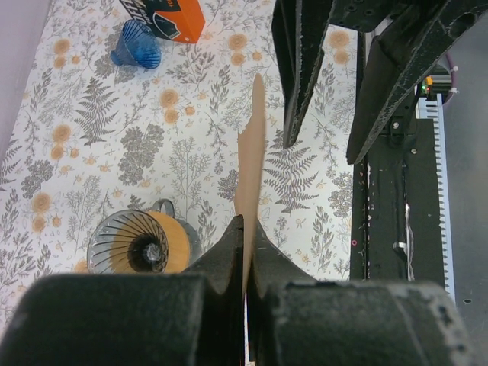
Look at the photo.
Compared with the jaws, the dripper at x=137, y=242 is off to the left.
Measured along the approach axis, the fingertips are short of the dripper at x=137, y=242 by 13.5 cm.
